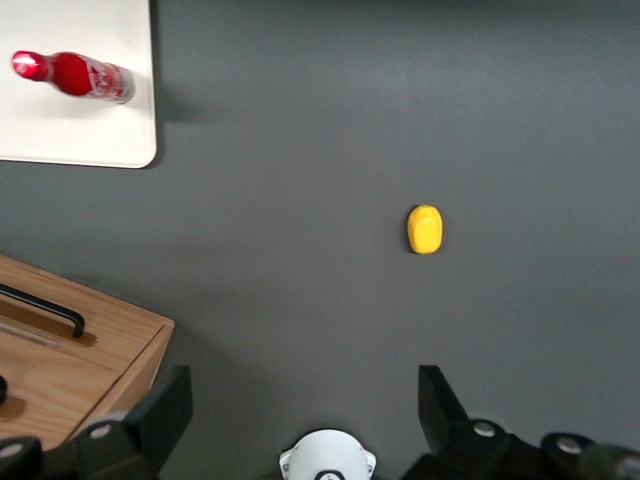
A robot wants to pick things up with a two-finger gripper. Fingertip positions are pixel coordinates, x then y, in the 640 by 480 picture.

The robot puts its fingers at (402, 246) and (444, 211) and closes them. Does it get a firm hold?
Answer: Yes

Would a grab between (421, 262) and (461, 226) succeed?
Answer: No

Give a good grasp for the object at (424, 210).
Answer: [[400, 229], [442, 225]]

